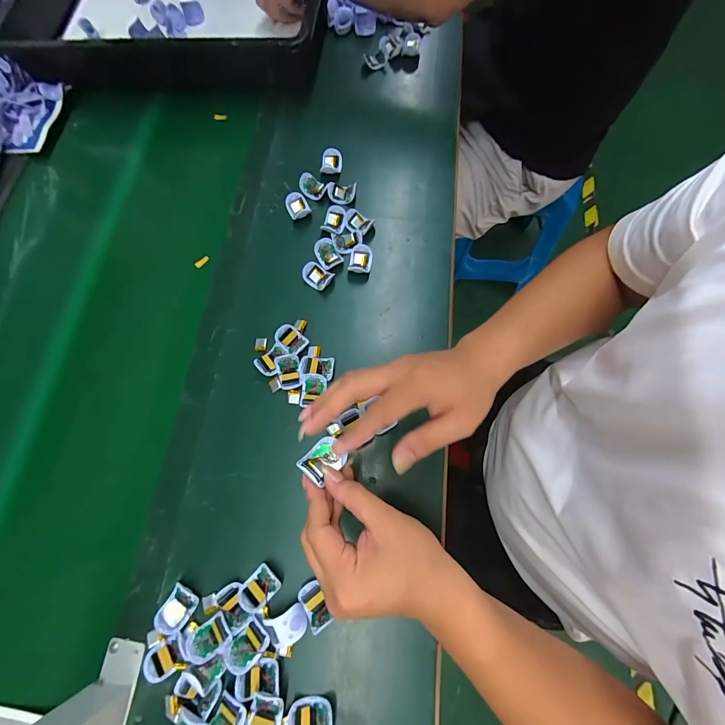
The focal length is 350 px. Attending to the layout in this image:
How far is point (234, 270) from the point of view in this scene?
504 mm

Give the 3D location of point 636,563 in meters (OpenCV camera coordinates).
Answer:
(0.170, 0.125, 0.217)

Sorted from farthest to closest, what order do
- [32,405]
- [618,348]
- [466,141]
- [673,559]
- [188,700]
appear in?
[466,141]
[32,405]
[188,700]
[618,348]
[673,559]

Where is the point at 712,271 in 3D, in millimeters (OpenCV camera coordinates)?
(221, -58, 220)

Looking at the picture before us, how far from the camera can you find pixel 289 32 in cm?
66.4

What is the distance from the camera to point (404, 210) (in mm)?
523

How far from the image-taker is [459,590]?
26.0 cm

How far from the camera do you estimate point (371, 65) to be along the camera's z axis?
62.3cm

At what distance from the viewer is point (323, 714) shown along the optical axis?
1.081 ft

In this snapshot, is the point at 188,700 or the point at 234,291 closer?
the point at 188,700

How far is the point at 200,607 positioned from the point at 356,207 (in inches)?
21.22

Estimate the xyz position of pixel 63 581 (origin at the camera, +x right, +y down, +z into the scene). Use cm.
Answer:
(-39.5, 28.9, 46.1)

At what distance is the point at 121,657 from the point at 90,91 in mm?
876

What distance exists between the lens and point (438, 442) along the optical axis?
279 mm

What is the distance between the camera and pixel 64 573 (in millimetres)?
467

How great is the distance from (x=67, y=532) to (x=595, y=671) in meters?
0.642

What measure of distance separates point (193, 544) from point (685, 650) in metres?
0.417

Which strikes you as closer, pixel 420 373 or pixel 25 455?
pixel 420 373

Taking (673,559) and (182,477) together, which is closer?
(673,559)

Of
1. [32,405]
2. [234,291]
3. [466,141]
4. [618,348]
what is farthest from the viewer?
[466,141]

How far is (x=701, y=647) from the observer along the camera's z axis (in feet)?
0.578

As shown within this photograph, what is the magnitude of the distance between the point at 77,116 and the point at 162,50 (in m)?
0.244

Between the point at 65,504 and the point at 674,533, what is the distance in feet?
2.300
